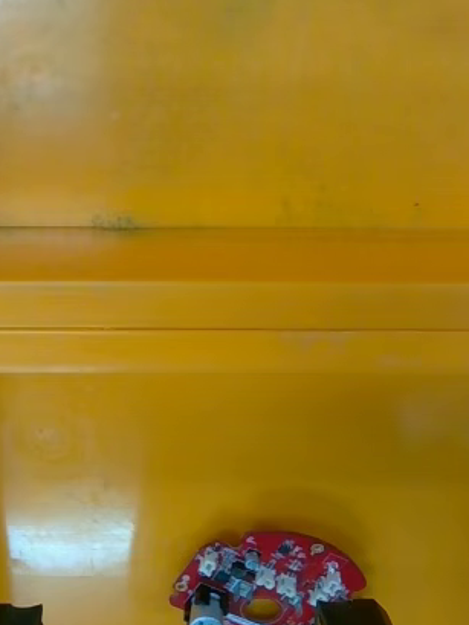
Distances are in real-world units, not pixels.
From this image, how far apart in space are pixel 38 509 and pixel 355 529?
15.0 centimetres

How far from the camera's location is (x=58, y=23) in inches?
8.30

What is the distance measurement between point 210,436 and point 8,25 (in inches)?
7.07

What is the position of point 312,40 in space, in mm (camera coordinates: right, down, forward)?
(27, -97, 221)

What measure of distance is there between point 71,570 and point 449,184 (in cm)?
24.3

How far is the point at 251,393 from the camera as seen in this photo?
0.26 meters

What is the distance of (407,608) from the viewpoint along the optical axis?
0.31 m

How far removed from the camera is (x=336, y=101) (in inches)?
8.97

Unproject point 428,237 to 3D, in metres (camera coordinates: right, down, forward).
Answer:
(0.076, -0.029, 0.245)

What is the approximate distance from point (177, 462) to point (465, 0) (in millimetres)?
212

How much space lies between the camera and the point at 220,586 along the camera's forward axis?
28.0cm

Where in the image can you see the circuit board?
[268,592]

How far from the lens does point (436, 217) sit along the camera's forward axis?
244mm

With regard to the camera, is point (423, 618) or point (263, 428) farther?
point (423, 618)

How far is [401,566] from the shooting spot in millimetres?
296

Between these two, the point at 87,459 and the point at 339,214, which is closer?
the point at 339,214

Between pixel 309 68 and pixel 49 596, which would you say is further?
pixel 49 596

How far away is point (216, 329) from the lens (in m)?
0.18
